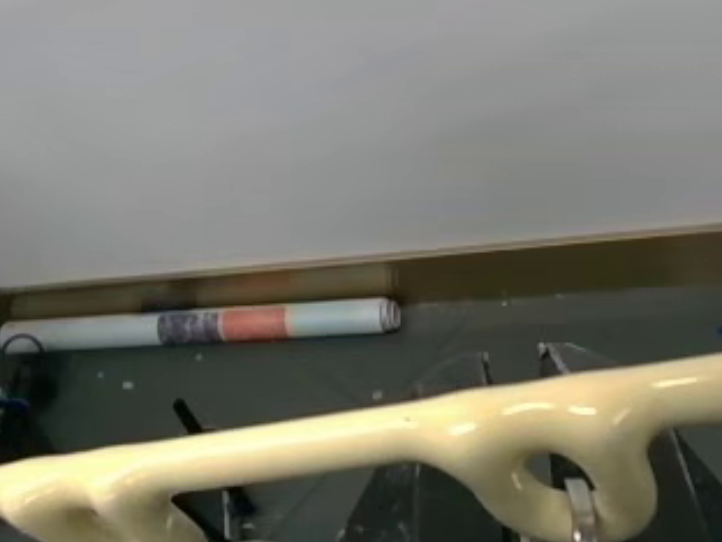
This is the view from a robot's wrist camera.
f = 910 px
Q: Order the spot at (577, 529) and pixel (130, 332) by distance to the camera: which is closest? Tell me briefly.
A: The spot at (577, 529).
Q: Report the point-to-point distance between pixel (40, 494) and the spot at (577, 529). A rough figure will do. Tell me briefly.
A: 2 inches
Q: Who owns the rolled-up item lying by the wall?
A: The photo can't show who owns it.
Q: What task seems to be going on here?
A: It isn't clear, but a metal piece is at the loop of the cream bar, so something may be being hooked onto it or taken off.
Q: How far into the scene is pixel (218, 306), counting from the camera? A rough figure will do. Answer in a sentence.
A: It's 47 inches away.
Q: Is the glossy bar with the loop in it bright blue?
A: No, the glossy bar is cream or pale yellow.
